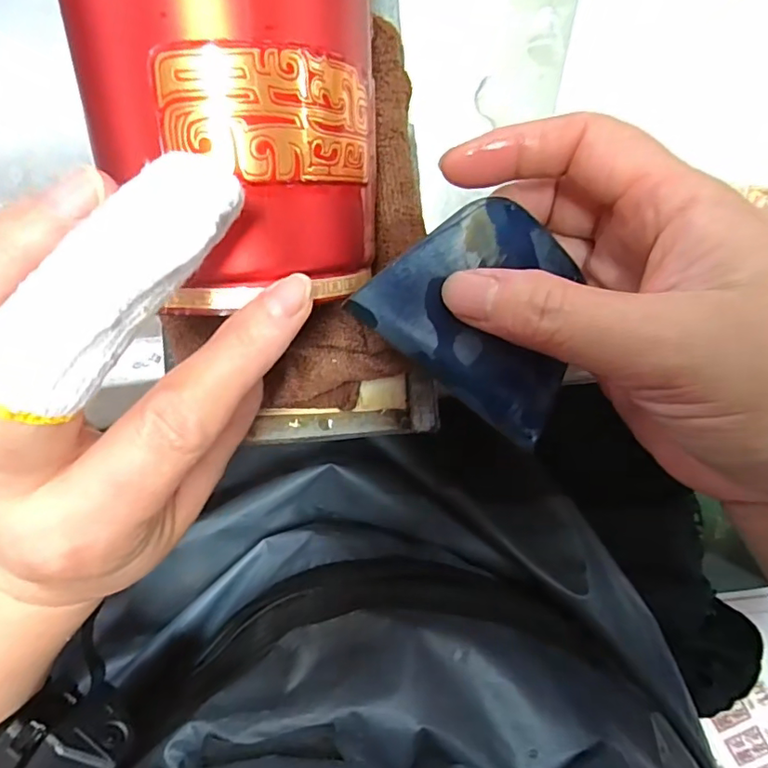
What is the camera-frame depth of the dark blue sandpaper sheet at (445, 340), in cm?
17.4
